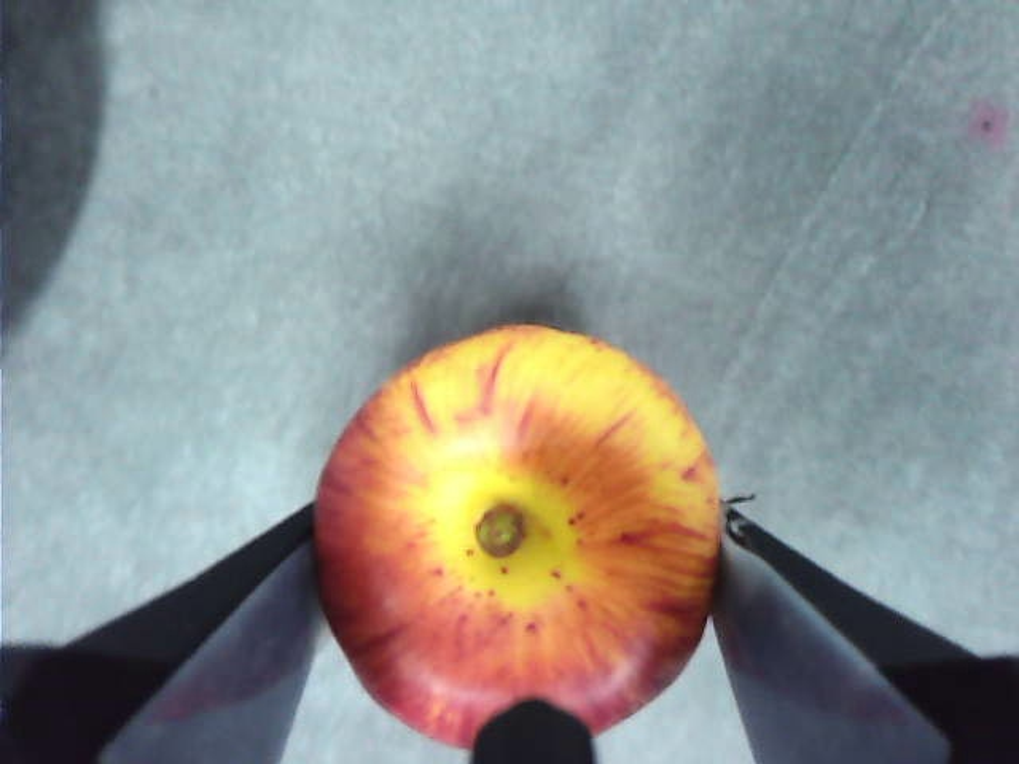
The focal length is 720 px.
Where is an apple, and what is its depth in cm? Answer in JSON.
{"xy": [518, 529], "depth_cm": 10.0}
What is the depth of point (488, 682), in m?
0.10
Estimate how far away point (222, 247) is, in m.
0.17
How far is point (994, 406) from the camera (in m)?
0.18
